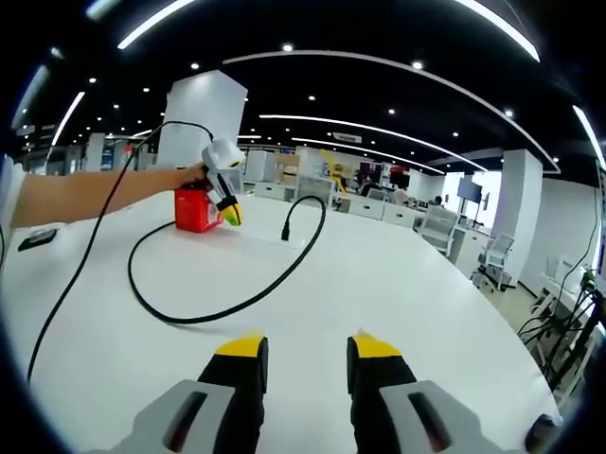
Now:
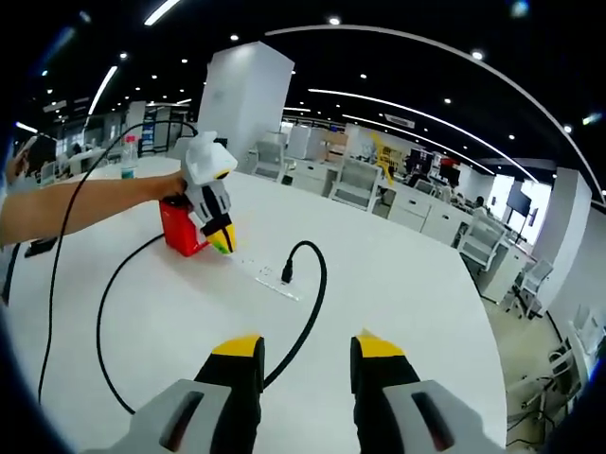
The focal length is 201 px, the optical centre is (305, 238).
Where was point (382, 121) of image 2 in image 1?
[330, 140]
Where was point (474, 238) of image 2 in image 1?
[430, 229]
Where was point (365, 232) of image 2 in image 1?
[331, 219]
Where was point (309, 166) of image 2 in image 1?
[267, 187]
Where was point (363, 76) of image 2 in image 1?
[311, 98]
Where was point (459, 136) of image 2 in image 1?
[406, 143]
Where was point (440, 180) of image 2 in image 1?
[391, 188]
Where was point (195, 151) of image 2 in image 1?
[217, 145]
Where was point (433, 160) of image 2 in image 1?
[382, 170]
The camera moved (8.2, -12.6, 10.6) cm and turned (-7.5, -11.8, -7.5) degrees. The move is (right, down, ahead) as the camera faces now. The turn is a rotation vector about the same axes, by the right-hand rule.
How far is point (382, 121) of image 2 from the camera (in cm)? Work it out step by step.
Same point in image 1: (330, 140)
Lens distortion: too large to triangulate
Depth by eye ≈ 424.0 cm
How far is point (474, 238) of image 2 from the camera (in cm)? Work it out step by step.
Same point in image 1: (430, 229)
Lens distortion: too large to triangulate
Depth by eye ≈ 159.7 cm
